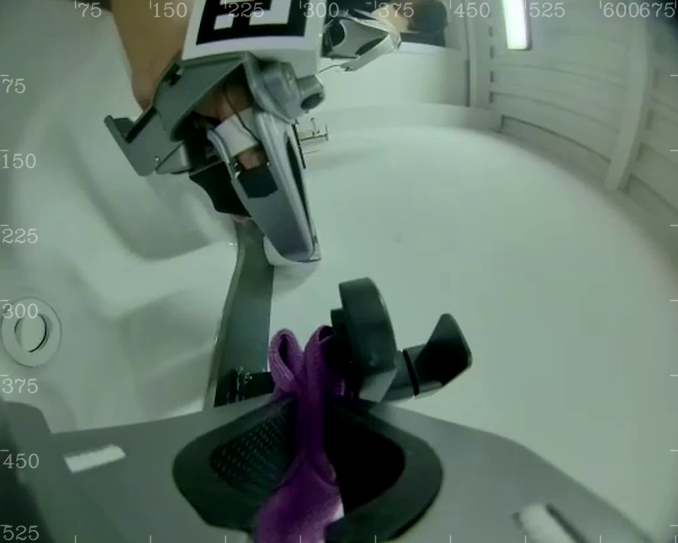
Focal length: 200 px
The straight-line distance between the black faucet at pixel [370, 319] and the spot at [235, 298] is 0.17m.
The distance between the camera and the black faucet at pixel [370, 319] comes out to 0.07m.
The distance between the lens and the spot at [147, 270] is 0.18m.
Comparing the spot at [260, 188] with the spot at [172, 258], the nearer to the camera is the spot at [260, 188].
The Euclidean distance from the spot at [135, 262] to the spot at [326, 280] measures 0.28m.
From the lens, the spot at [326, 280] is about 0.34m away.
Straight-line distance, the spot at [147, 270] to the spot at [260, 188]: 0.20m.
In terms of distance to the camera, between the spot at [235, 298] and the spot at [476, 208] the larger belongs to the spot at [476, 208].
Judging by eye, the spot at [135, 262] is 0.17m from the camera.
